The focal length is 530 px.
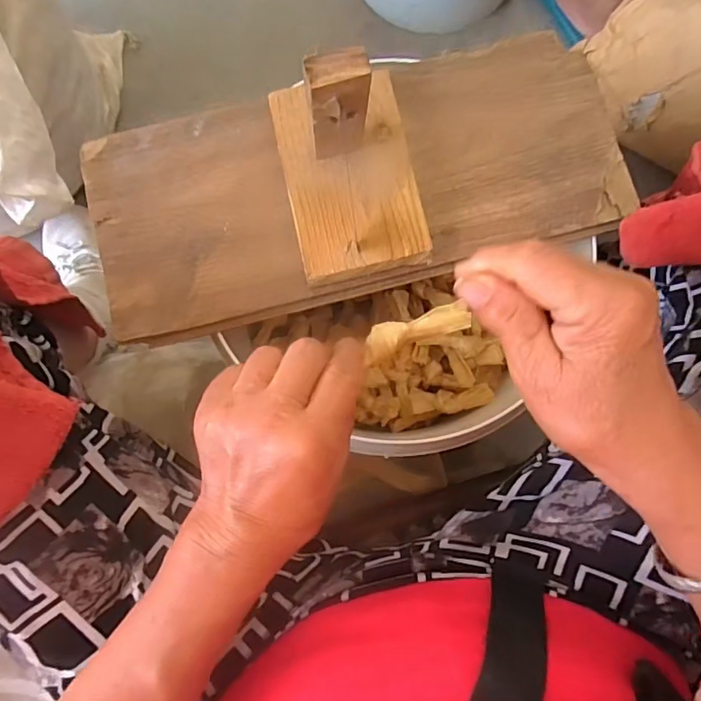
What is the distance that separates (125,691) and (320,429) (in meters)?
0.16

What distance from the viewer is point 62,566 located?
298 millimetres

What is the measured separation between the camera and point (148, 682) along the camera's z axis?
0.832 feet

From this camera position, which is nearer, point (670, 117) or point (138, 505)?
point (138, 505)

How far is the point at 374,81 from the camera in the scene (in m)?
0.38

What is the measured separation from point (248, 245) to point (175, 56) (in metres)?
0.54

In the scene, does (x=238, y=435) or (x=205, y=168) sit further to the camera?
(x=205, y=168)

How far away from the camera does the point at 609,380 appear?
0.22m

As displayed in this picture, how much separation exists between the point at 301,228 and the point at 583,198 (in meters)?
0.21

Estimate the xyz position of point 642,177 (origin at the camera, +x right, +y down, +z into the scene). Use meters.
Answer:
(0.406, -0.240, 0.733)

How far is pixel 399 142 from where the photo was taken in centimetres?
37.3

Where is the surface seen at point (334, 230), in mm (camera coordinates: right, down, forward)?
(-11, -83, 364)

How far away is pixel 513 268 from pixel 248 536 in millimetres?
182

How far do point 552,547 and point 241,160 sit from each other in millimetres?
352

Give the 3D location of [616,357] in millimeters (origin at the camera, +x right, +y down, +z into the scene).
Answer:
(108, 3, 215)

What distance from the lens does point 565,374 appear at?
22.6 centimetres

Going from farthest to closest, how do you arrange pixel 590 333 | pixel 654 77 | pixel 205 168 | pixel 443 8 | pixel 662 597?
pixel 443 8
pixel 654 77
pixel 205 168
pixel 662 597
pixel 590 333

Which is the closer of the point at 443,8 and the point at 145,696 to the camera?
the point at 145,696

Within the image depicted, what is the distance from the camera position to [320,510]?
0.28 meters

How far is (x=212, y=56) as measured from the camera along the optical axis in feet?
2.45

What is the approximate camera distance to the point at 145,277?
1.256ft

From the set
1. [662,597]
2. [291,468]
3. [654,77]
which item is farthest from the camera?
[654,77]

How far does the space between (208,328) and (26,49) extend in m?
0.36
